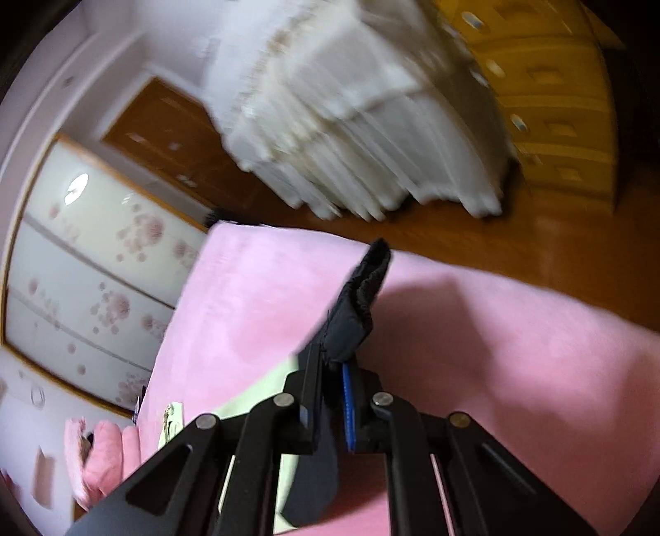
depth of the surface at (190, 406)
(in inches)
19.7
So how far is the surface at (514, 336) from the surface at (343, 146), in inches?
33.4
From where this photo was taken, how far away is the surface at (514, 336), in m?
0.140
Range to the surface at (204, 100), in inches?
46.9
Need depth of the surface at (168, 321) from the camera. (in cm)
183.8
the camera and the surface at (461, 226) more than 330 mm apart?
yes
